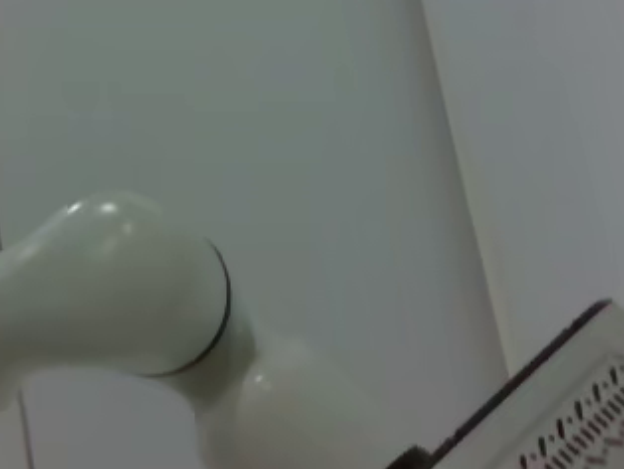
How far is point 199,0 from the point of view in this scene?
39.01 inches

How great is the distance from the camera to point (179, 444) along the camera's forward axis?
0.878 meters

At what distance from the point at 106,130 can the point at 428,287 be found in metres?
0.311

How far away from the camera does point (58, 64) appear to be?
0.914m

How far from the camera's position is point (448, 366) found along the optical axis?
1031 mm

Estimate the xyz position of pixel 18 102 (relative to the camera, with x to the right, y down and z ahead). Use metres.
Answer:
(-0.220, -0.100, 0.889)

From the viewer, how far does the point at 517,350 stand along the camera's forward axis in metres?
1.032

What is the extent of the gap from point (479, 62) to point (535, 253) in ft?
0.569

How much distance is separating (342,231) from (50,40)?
289 millimetres

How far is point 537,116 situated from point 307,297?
232 millimetres

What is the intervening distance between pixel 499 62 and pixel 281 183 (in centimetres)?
20.8

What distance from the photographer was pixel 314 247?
3.272 feet

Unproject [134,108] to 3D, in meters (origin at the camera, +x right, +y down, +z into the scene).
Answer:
(-0.140, -0.100, 0.940)

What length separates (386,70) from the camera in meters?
1.071

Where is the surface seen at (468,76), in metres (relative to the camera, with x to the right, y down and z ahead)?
(0.135, -0.138, 1.061)

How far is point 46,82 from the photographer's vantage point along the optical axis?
0.904 metres

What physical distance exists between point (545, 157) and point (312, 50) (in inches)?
8.61

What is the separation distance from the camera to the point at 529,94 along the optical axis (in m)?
0.976
